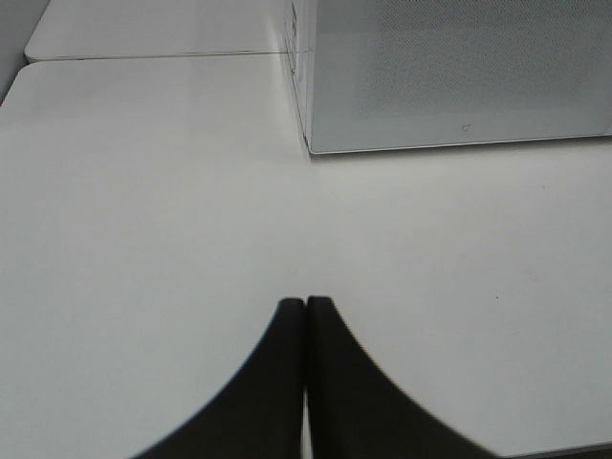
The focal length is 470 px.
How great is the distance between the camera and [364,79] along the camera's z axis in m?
0.45

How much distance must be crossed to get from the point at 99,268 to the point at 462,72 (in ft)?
1.26

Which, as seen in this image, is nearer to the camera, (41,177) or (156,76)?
(41,177)

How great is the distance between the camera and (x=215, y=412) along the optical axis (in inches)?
2.76

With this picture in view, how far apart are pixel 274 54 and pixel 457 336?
0.47 m

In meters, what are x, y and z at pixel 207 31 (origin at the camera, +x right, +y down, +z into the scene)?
(-0.147, -0.269, 0.718)

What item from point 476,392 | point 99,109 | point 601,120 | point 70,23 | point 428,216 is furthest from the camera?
point 70,23

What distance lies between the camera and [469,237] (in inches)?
18.06

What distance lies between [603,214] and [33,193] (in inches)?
22.79

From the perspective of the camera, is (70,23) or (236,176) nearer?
(236,176)

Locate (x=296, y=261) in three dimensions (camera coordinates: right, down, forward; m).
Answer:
(-0.007, 0.049, 0.436)

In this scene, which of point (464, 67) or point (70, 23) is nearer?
point (464, 67)

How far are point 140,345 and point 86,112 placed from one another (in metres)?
0.33

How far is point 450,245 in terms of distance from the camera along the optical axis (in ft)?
1.48

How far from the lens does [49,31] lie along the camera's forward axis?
70.1cm

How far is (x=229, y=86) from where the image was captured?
62.3cm

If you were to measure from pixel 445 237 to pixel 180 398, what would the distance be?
276 mm

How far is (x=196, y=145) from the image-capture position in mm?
541

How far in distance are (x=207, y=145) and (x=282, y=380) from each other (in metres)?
0.48

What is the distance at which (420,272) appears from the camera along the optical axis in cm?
43.0

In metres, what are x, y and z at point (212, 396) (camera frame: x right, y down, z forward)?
(-0.068, 0.139, 0.351)

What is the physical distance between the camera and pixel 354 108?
1.551 ft

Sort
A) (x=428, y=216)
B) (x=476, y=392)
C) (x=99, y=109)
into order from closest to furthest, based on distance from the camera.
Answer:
(x=476, y=392), (x=428, y=216), (x=99, y=109)
